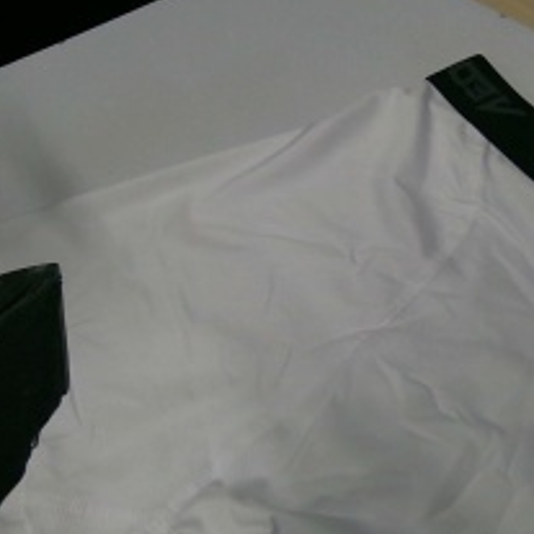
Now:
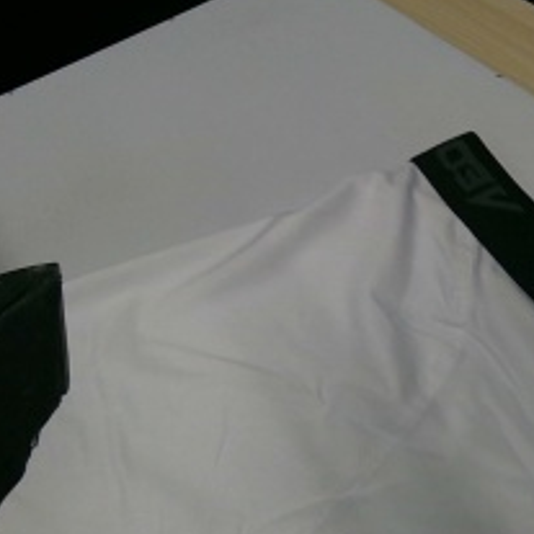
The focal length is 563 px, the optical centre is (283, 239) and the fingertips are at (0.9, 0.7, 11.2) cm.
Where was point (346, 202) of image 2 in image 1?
[370, 112]
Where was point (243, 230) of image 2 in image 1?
[280, 138]
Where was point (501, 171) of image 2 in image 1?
[506, 85]
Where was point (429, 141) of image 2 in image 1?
[442, 64]
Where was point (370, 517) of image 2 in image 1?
[400, 341]
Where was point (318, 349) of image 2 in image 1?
[349, 224]
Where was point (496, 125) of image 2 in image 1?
[501, 52]
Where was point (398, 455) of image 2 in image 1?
[422, 296]
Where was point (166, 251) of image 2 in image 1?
[212, 156]
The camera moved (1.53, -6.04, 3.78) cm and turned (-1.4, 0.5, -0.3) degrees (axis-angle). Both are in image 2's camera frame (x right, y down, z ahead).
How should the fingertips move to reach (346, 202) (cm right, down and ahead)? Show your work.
Same point in image 1: (370, 112)
Lens distortion: small
With the camera's turn undone = (370, 112) rotated by (1.4, -0.5, 0.3) degrees = (366, 98)
Shift in y = 98 - 202 = -104 px
Pixels from centre = 98 - 239 = -141 px
Depth = (focal length · move down - pixels from centre · move ahead) / shift = (563 · (-6.04) - (-141) · 3.78) / (-104) = (-3400.52 - (-532.98)) / (-104) = -2867.54 / (-104) = 27.6 cm
Right of the camera = (x - centre x) · depth / focal length = (346 - 283) · 27.6 / 563 = 3.1 cm
Down from the camera = (y - centre y) · depth / focal length = (202 - 239) · 27.6 / 563 = -1.8 cm
Offset = (right, down, depth) - fingertips = (3.1, -1.8, 27.6) - (0.9, 0.7, 11.2) = (2.2, -2.5, 16.4) cm
Between the fingers? no
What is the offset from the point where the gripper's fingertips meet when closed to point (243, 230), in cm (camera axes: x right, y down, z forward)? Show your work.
Same point in image 1: (280, 138)
Lens distortion: small
With the camera's turn undone = (280, 138) rotated by (1.4, -0.5, 0.3) degrees = (276, 124)
Shift in y = 124 - 230 = -106 px
Pixels from centre = 124 - 239 = -115 px
Depth = (focal length · move down - pixels from centre · move ahead) / shift = (563 · (-6.04) - (-115) · 3.78) / (-106) = (-3400.52 - (-434.7)) / (-106) = -2965.82 / (-106) = 28.0 cm
Right of the camera = (x - centre x) · depth / focal length = (243 - 283) · 28.0 / 563 = -2.0 cm
Down from the camera = (y - centre y) · depth / focal length = (230 - 239) · 28.0 / 563 = -0.4 cm
Offset = (right, down, depth) - fingertips = (-2.0, -0.4, 28.0) - (0.9, 0.7, 11.2) = (-2.9, -1.1, 16.8) cm
Between the fingers? no
